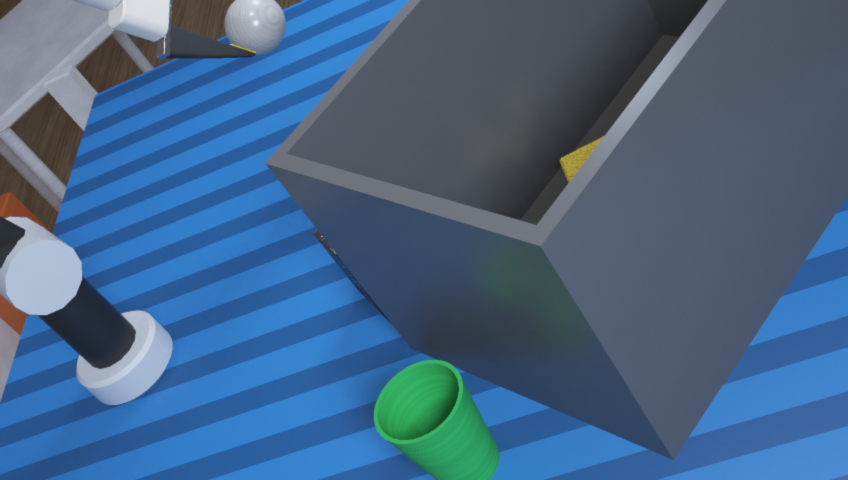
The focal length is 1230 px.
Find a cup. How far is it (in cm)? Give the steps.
Location: (425, 410)
Opposite edges: (398, 449), (477, 408)
Span in the image = sqrt((477 - 398)**2 + (449 - 408)**2) = 89 px
Real span ~ 6.1 cm
Distance from the camera = focal length * real span / span in the image = 1230 * 6.1 / 89 = 84.3 cm
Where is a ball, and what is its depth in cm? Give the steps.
Location: (255, 25)
Opposite edges: (225, 28), (285, 28)
Span in the image = 285 - 225 = 60 px
Real span ~ 5.3 cm
Distance from the camera = focal length * real span / span in the image = 1230 * 5.3 / 60 = 108.7 cm
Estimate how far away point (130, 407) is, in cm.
111.1
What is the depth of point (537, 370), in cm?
83.6
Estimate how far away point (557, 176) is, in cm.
104.1
